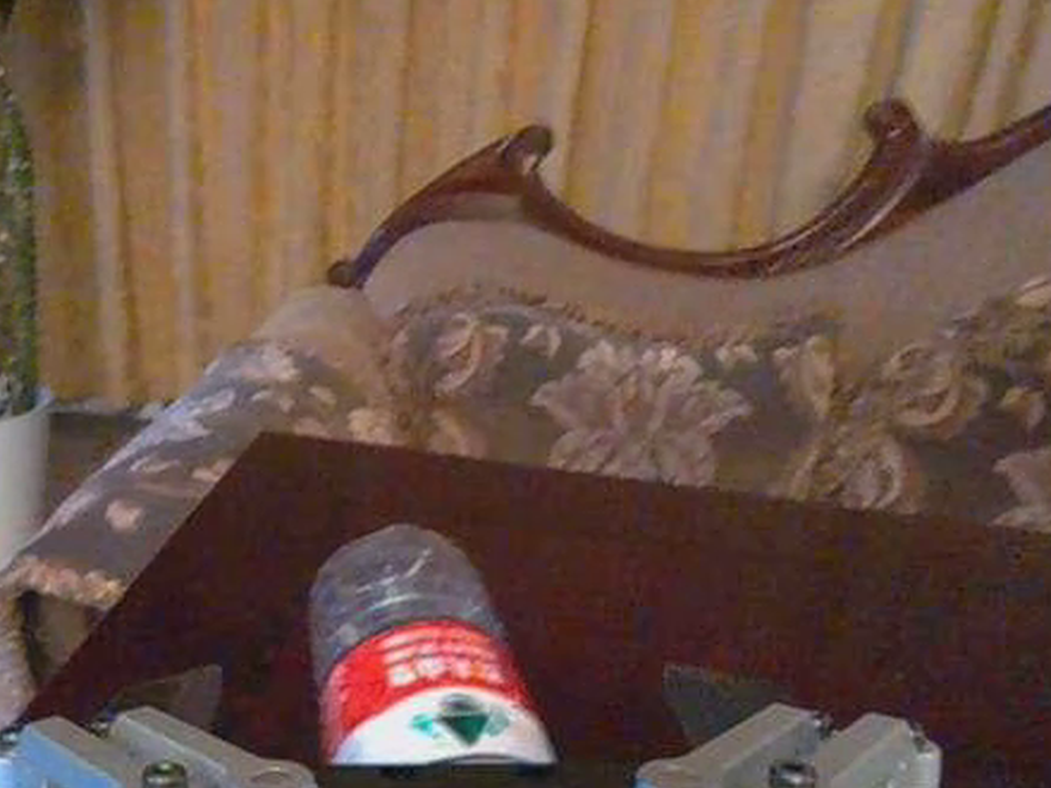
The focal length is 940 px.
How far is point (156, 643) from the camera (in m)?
0.379
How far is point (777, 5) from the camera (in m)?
1.864
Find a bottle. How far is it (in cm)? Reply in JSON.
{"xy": [419, 681], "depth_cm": 26.7}
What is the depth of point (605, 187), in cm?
207.3
